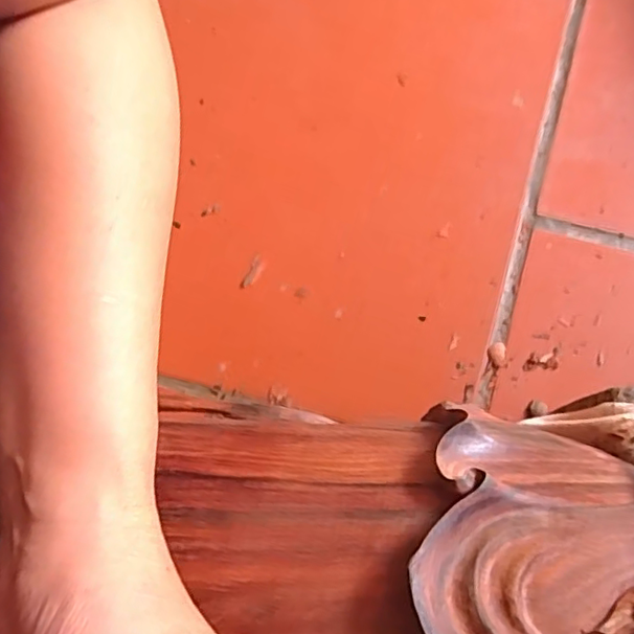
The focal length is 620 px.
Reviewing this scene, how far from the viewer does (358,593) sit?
20.5 cm

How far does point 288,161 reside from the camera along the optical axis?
0.492m

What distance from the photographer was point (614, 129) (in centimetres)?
47.2

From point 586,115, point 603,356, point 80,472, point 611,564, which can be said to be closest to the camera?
point 80,472

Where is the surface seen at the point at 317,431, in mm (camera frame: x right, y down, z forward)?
(1, 50, 262)

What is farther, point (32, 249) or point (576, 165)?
point (576, 165)

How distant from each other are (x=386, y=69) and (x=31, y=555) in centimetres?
44.5

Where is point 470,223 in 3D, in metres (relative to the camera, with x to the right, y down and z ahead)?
(0.114, -0.067, 0.462)

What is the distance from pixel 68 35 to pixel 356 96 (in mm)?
314

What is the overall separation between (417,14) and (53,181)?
0.395 metres

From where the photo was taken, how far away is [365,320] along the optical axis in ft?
1.475

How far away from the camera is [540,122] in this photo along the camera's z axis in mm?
480

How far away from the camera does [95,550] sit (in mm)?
162

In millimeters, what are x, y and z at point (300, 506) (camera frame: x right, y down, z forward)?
(-6, 72, 227)

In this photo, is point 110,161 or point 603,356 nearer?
point 110,161

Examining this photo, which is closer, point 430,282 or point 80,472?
point 80,472

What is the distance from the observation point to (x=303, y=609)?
0.672 ft

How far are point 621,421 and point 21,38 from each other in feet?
0.908

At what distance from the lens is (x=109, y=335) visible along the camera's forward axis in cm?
19.6

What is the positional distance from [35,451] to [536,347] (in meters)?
0.349

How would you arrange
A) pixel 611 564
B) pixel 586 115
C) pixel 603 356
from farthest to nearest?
pixel 586 115 → pixel 603 356 → pixel 611 564

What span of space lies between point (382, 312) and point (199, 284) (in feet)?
0.451

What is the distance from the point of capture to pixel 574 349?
17.01 inches
